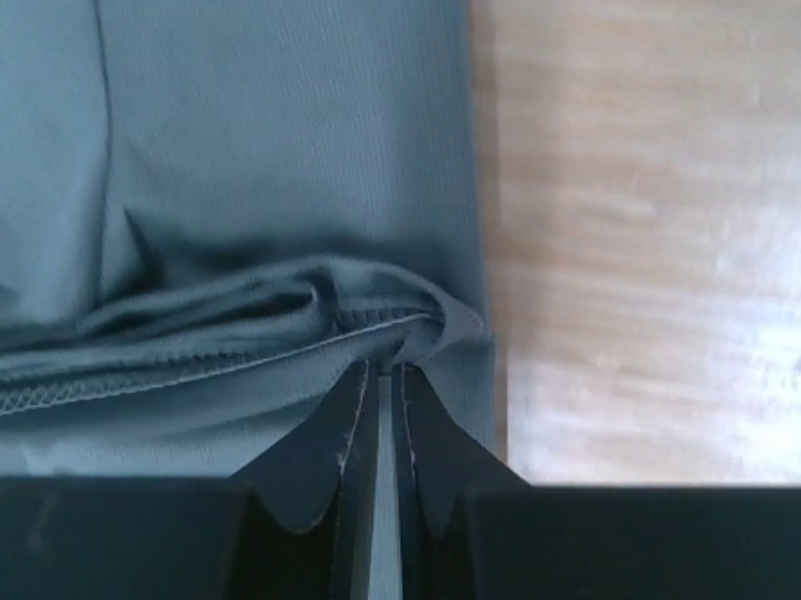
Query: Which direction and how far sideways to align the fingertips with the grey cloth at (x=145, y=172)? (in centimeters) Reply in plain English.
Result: Laterally, the grey cloth lies away from the gripper tips by 5.5 cm to the left.
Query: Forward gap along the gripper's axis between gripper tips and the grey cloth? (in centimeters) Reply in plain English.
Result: Ignoring sideways offset, the grey cloth is ahead of the fingertips along the gripper's pointing direction by 4.3 cm.
